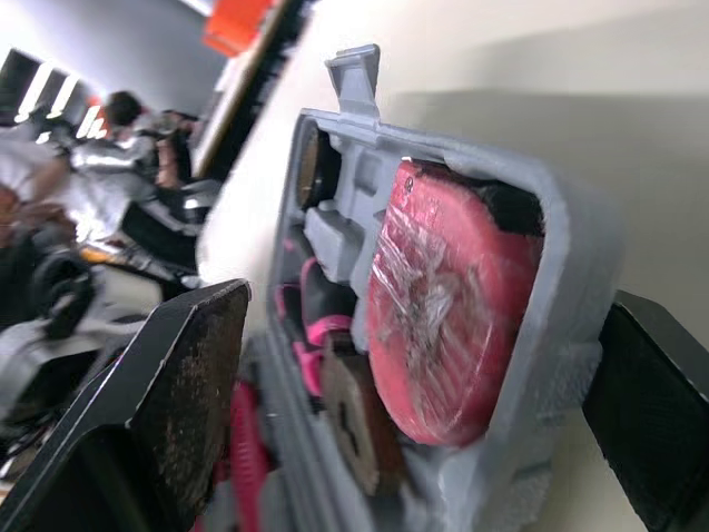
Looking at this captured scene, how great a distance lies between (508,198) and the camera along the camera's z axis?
0.079 metres

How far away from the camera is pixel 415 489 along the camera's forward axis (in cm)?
11.8

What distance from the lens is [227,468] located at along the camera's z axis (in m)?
0.233

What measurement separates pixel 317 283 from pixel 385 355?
0.242 ft

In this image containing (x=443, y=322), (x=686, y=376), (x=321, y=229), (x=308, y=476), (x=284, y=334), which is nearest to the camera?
(x=686, y=376)

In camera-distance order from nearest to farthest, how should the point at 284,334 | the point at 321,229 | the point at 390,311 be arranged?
the point at 390,311 < the point at 321,229 < the point at 284,334

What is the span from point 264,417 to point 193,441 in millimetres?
167

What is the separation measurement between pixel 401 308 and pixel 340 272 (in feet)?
0.220

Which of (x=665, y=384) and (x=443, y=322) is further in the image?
(x=443, y=322)

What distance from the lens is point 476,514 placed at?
0.077 m

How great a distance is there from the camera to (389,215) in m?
0.119

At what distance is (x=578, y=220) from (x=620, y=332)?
2.4 cm

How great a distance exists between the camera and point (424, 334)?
3.72 inches

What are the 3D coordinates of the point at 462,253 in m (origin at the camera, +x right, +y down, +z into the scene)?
(0.020, -0.003, 0.082)

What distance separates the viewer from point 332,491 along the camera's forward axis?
0.144 meters

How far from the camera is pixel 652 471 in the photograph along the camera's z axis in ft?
0.215

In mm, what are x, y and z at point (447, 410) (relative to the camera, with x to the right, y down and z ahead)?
(18, 27, 83)

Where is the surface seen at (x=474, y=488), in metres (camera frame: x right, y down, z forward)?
(0.021, 0.039, 0.077)

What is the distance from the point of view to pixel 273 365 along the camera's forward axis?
22.7 cm

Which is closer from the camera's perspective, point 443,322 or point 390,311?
point 443,322

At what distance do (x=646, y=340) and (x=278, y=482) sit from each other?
0.522 feet

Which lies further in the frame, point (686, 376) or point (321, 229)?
point (321, 229)
